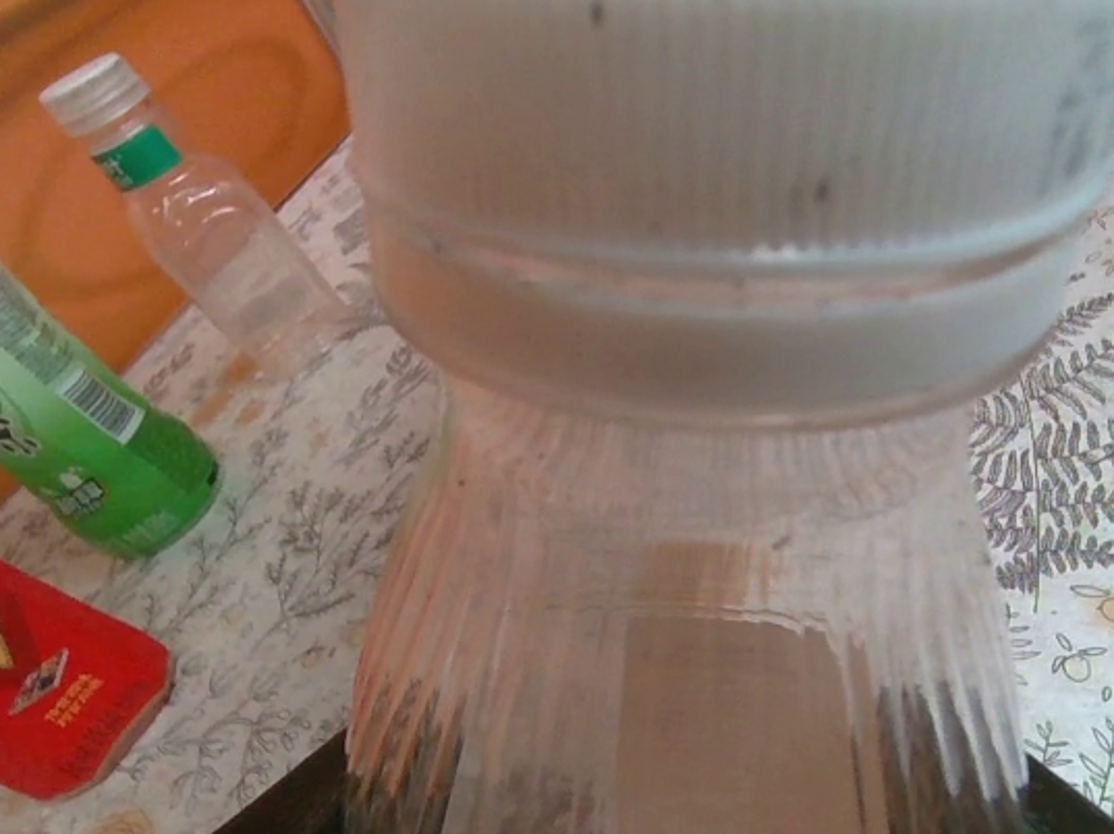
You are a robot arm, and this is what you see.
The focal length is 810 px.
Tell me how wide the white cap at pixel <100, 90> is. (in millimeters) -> About 27 mm
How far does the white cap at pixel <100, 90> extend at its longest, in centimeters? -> About 4.0 cm
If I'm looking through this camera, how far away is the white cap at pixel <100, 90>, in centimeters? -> About 34.9 cm
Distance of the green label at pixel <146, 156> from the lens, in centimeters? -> About 36.7 cm
